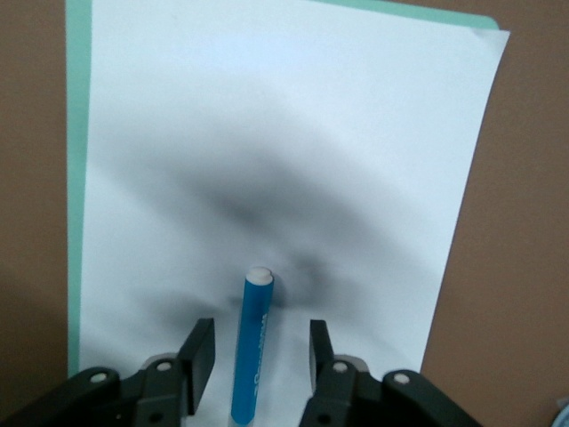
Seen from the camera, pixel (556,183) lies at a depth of 0.193 m.
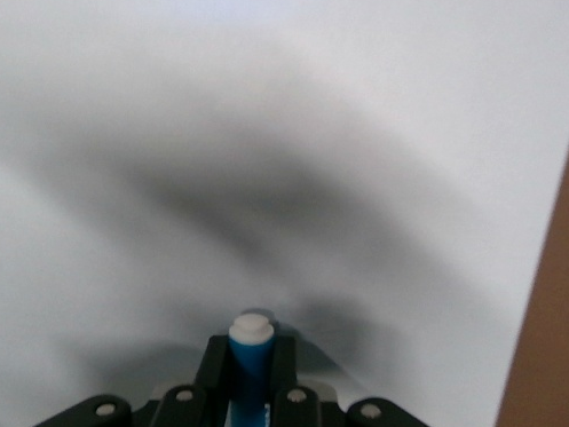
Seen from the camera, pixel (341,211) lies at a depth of 0.158 m.
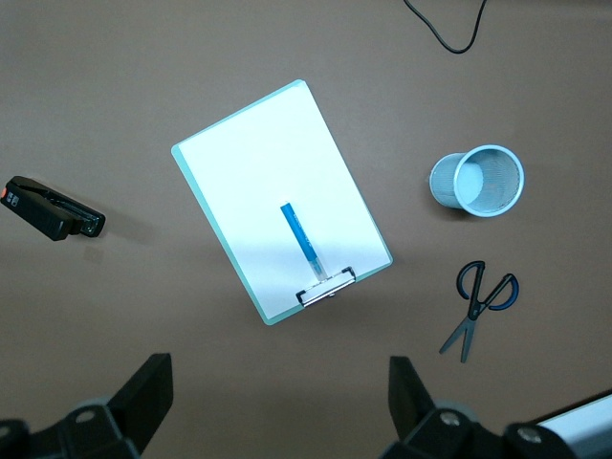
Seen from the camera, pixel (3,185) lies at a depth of 0.552 m.
